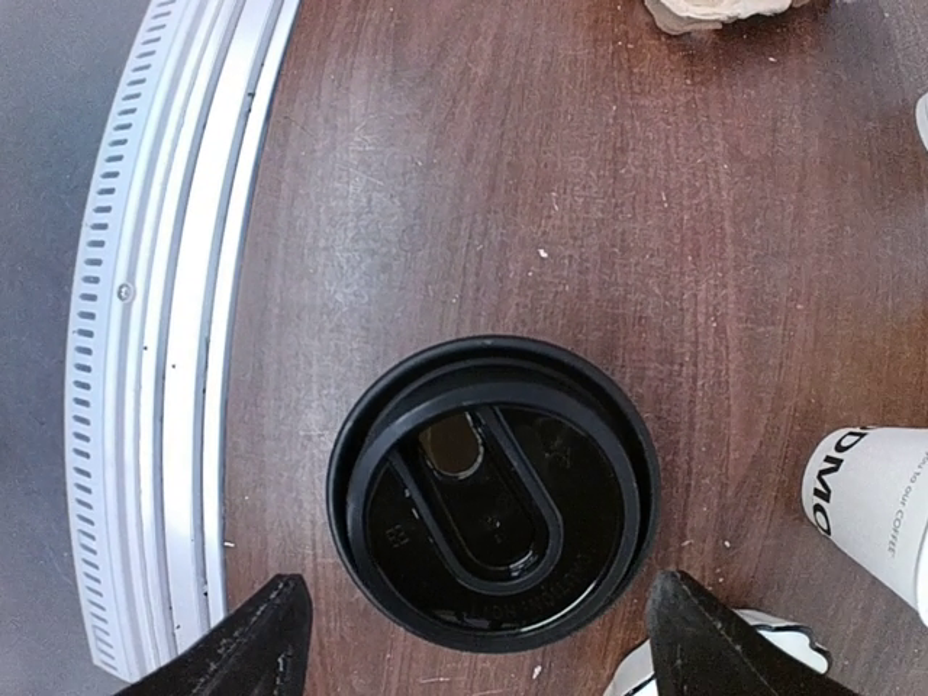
Determine the left-right offset of the cup near (864, 482) from the fingertips.
6.9 inches right
how much further does the gripper need to advance to be level with the cup near (864, 482)
2.6 inches
